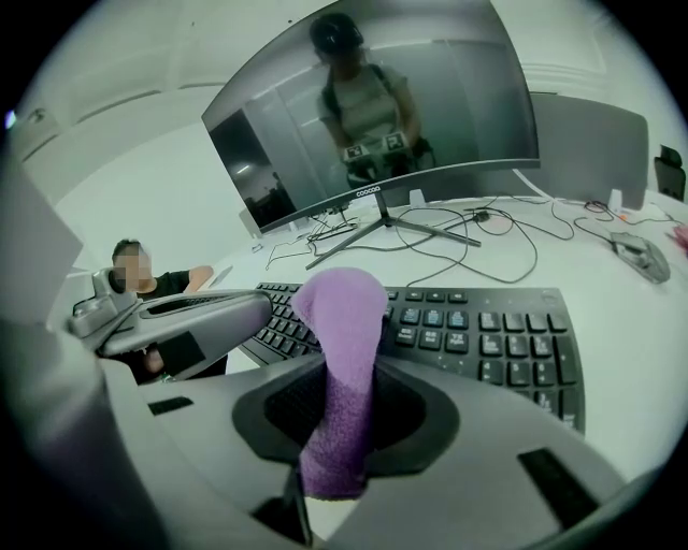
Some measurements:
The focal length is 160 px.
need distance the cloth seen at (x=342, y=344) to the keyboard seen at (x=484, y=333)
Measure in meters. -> 0.101 meters
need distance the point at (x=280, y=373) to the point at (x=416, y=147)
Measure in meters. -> 0.313 meters
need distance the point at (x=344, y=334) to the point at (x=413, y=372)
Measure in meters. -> 0.045 meters
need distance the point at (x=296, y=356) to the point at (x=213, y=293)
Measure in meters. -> 0.094 meters
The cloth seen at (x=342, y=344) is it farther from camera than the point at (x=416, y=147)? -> No
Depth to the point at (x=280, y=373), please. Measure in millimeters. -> 69 millimeters
